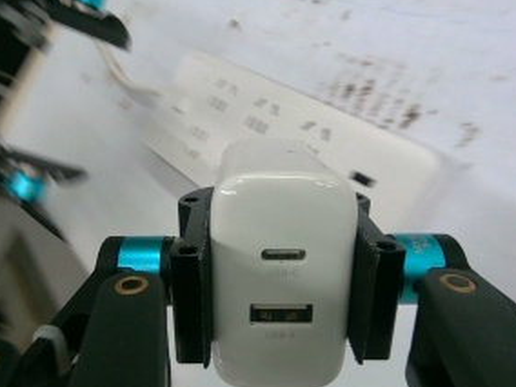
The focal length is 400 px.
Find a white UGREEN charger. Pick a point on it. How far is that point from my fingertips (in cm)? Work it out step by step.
Where the fingertips would meet: pixel (259, 226), depth ≈ 11.2 cm
White UGREEN charger: pixel (284, 204), depth ≈ 8.0 cm
Ahead = object depth - fingertip depth = 8.0 - 11.2 = -3.2 cm
Right of the fingertips ≈ 0.2 cm
Down from the fingertips ≈ -0.7 cm
Straight-line distance = √(ahead² + right² + down²) = √((-3.2)² + 0.2² + (-0.7)²) = 3.3 cm
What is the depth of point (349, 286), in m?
0.087
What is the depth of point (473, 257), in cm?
19.3
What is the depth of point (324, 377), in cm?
9.0
